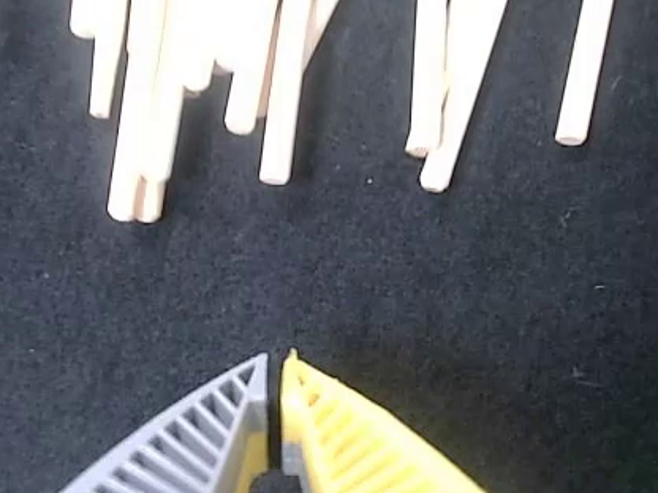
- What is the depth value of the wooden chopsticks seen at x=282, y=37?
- I'd say 15 cm.
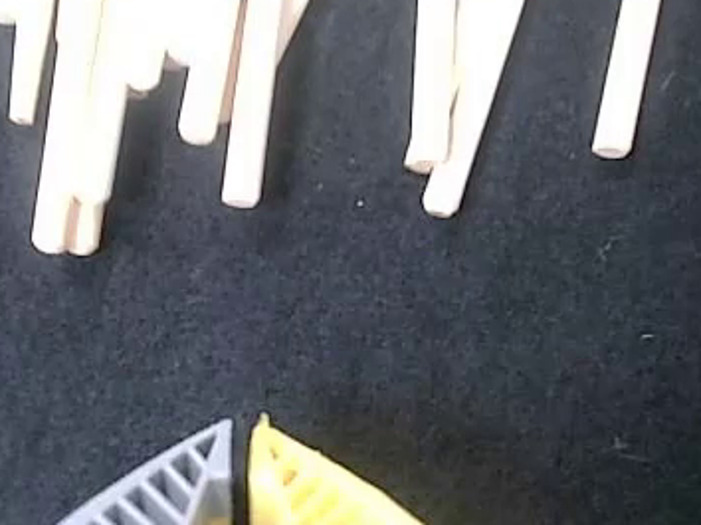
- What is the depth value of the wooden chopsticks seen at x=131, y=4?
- I'd say 15 cm.
